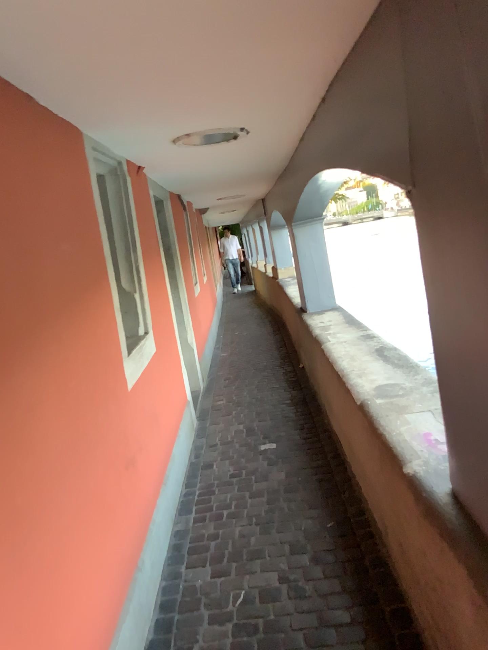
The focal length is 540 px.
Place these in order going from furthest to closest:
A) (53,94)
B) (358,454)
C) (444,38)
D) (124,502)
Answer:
(358,454)
(124,502)
(53,94)
(444,38)

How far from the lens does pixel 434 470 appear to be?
1.68 meters

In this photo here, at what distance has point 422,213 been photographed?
4.23ft

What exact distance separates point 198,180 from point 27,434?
10.7 ft

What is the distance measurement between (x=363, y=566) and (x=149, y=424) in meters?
1.26

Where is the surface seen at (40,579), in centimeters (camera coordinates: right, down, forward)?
(-49, 64, 131)

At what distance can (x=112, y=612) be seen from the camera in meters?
1.74

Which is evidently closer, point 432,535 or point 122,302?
point 432,535

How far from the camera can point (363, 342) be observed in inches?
135

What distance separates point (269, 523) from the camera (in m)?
2.67

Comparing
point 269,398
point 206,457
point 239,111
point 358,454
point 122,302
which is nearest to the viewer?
point 239,111

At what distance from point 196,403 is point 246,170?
2084 millimetres

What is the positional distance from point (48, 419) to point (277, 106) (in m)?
1.57

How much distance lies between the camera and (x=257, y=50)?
63.7 inches

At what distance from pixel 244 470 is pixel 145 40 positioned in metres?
2.58

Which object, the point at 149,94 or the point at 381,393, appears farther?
the point at 381,393

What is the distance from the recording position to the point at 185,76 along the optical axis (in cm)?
174

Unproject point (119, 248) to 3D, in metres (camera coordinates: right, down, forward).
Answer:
(-0.66, -0.37, 2.90)

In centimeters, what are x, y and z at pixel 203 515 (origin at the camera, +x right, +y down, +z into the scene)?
(-21, 105, 286)

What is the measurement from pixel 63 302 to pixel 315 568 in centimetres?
150

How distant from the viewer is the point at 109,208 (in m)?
2.74

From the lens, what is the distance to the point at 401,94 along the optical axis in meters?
1.31

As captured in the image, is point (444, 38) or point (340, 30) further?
point (340, 30)
